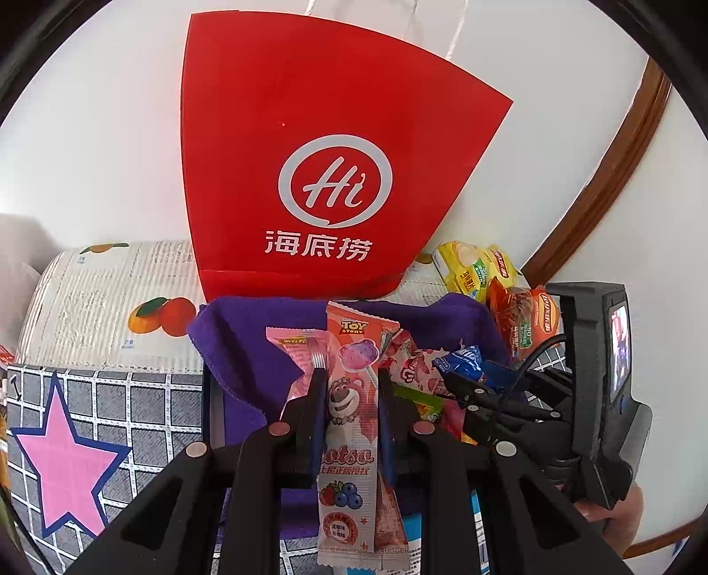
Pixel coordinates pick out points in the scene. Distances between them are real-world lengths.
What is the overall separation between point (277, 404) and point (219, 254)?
0.144 m

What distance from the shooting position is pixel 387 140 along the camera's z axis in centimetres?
15.9

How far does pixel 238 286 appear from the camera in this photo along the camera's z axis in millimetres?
257

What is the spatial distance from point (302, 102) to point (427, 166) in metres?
0.105

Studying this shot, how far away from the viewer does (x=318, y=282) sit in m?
0.277

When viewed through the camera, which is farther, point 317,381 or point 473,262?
point 473,262

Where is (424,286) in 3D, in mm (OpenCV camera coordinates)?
(111, -30, 390)

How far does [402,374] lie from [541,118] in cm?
42.2

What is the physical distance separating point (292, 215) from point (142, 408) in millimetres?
218

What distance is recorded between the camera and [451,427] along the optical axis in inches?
9.08

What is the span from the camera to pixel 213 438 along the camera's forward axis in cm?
18.3

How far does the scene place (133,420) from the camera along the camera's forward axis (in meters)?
0.171

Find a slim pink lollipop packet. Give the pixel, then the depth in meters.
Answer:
(350, 425), 0.097 meters

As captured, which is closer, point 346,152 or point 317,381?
point 317,381

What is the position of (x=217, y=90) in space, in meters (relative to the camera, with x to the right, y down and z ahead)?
(-0.076, -0.125, 0.105)

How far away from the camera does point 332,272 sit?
26.9 centimetres

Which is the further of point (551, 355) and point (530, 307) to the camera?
point (551, 355)

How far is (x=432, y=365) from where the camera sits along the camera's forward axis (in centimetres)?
27.5
